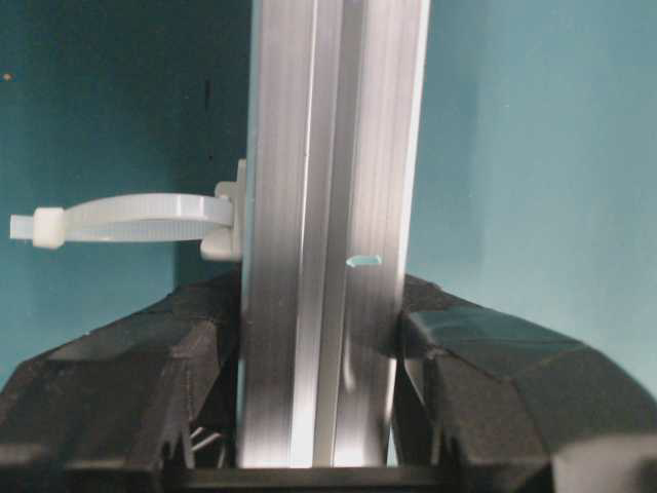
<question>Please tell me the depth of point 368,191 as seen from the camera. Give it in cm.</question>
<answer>approx. 11.4 centimeters</answer>
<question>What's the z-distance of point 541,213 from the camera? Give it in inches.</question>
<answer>approx. 6.9 inches</answer>
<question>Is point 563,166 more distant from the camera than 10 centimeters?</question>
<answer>yes</answer>
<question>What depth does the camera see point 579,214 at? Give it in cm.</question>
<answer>approx. 17.4 centimeters</answer>
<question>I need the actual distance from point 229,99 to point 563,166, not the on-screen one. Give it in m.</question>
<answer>approx. 0.088 meters</answer>
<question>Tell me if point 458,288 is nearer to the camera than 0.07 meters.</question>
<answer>no</answer>
